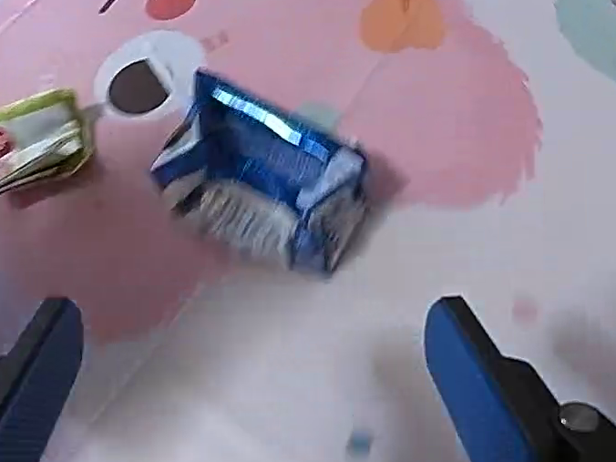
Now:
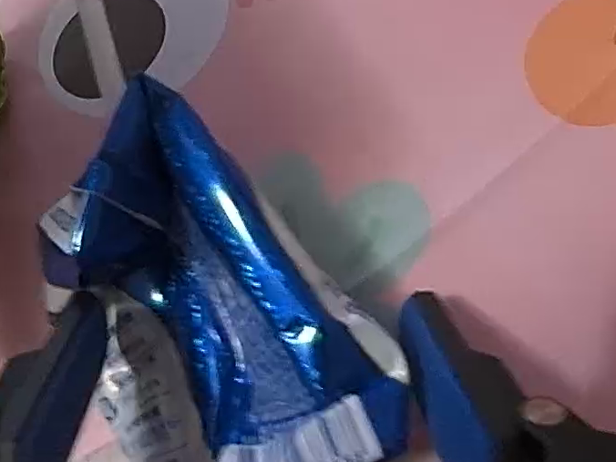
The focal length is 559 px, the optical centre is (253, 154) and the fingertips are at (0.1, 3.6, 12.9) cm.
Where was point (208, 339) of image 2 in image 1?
[270, 178]
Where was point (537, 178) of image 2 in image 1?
[381, 80]
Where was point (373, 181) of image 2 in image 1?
[304, 103]
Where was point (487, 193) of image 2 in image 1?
[360, 93]
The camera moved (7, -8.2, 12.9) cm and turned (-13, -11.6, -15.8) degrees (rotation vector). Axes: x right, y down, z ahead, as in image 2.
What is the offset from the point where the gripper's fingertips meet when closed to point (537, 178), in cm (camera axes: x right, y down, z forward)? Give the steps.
Same point in image 1: (381, 80)
Lens distortion: large, but it has little effect on this depth
Corrected for the turn = (381, 80) rotated by (13, 11.6, 15.8) degrees = (554, -5)
Shift in y = -5 − 178 = -183 px
Pixels from centre = -5 − 154 = -159 px
Depth = (focal length × move down − pixels from centre × move ahead) / shift = (559 × (-8.2) − (-159) × 12.9) / (-183) = (-4583.8 − (-2051.1)) / (-183) = -2532.7 / (-183) = 13.8 cm
Right of the camera ≈ 7.7 cm
Down from the camera ≈ 0.6 cm
Offset = (right, down, depth) − fingertips = (7.7, 0.6, 13.8) − (0.1, 3.6, 12.9) = (7.6, -3.0, 0.9) cm
Between the fingers? no
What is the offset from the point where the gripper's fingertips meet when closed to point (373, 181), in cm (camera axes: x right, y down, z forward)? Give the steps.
Same point in image 1: (304, 103)
Lens distortion: small
Corrected for the turn = (304, 103) rotated by (13, 11.6, 15.8) degrees = (458, 0)
Shift in y = 0 − 181 = -181 px
Pixels from centre = 0 − 154 = -154 px
Depth = (focal length × move down − pixels from centre × move ahead) / shift = (559 × (-8.2) − (-154) × 12.9) / (-181) = (-4583.8 − (-1986.6)) / (-181) = -2597.2 / (-181) = 14.3 cm
Right of the camera = (x − centre x) × depth / focal length = (373 − 253) × 14.3 / 559 = 3.1 cm
Down from the camera = (y − centre y) × depth / focal length = (181 − 154) × 14.3 / 559 = 0.7 cm
Offset = (right, down, depth) − fingertips = (3.1, 0.7, 14.3) − (0.1, 3.6, 12.9) = (3.0, -2.9, 1.4) cm
Between the fingers? no
